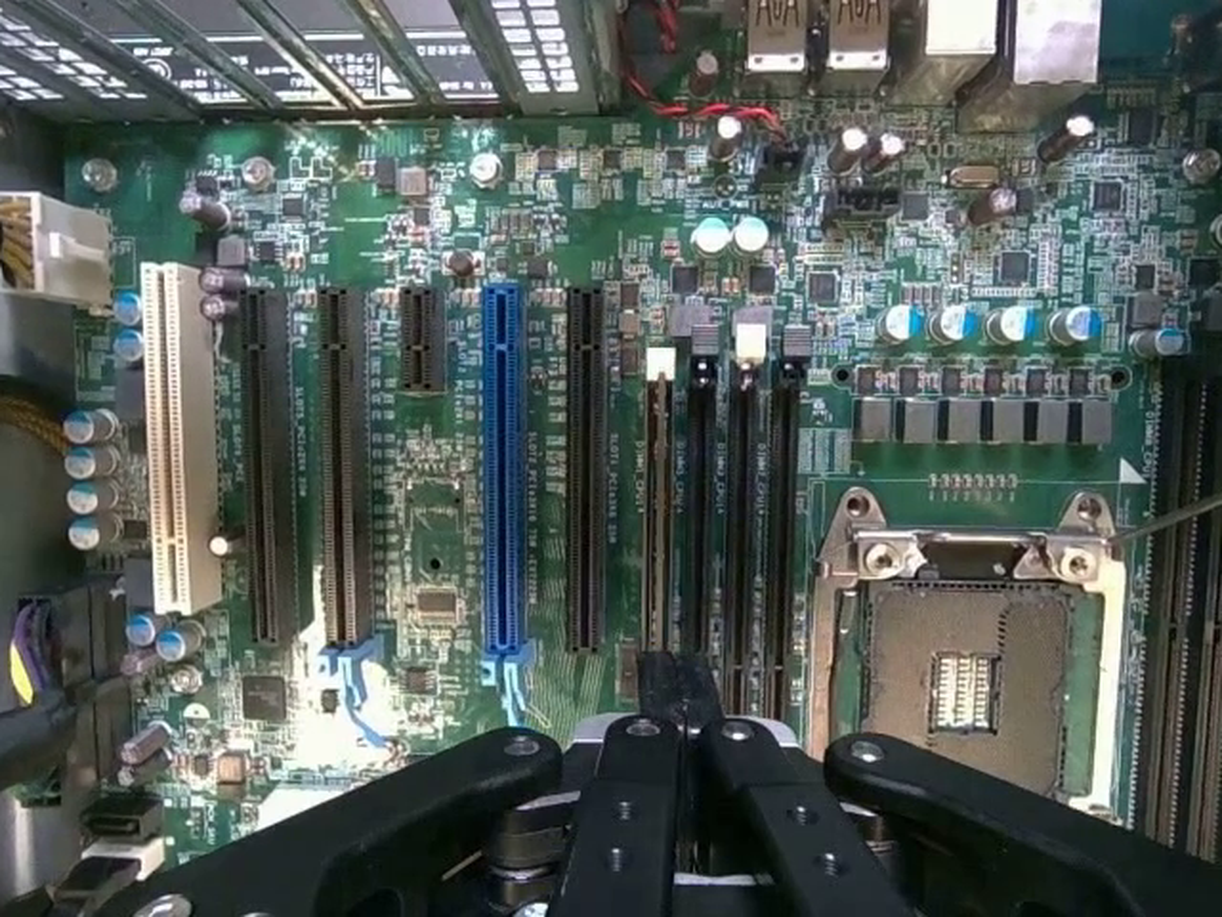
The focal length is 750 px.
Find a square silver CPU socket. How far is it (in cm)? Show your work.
Pixel: (974, 660)
Opposite edges: (816, 641), (1120, 650)
Size in pixels = √((1120 - 816)² + (650 - 641)²) = 304 px
True size ≈ 7.5 cm
Depth = focal length × true size / size in pixels = 750 × 7.5 / 304 = 18.5 cm
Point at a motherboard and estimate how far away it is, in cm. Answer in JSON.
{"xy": [442, 537], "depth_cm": 19.3}
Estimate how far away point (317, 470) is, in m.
0.192
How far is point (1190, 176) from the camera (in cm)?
17.6
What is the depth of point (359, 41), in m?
0.169
